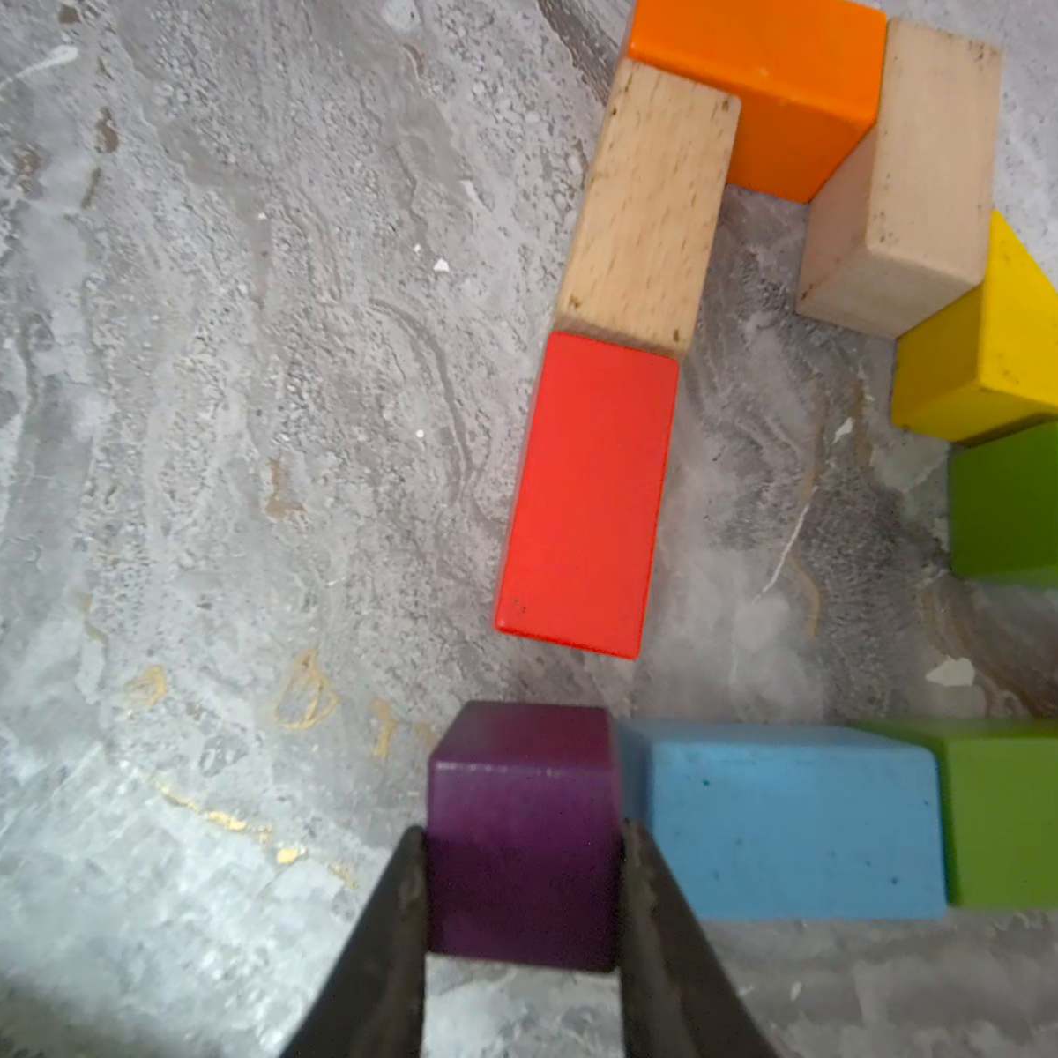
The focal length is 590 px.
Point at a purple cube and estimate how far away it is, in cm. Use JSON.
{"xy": [523, 777], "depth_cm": 8.7}
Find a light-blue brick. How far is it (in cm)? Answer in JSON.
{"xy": [793, 821], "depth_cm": 11.0}
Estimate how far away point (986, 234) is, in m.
0.13
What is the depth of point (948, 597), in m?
0.15
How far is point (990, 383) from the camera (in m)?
0.13
